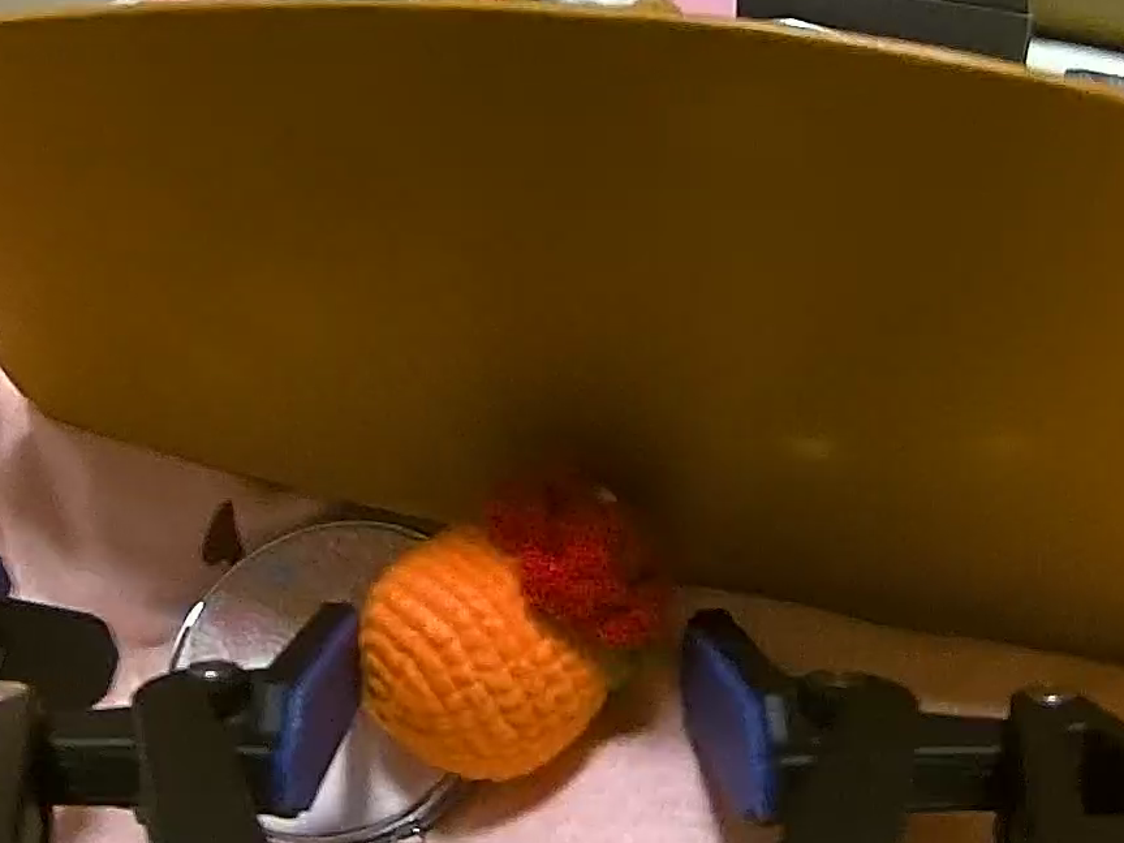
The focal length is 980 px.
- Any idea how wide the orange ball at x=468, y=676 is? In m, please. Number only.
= 0.037
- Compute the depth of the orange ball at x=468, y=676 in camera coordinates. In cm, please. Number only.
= 12.9
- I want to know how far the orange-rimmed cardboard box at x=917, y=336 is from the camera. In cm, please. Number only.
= 11.0
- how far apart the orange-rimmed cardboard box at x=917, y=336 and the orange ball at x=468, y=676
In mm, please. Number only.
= 73
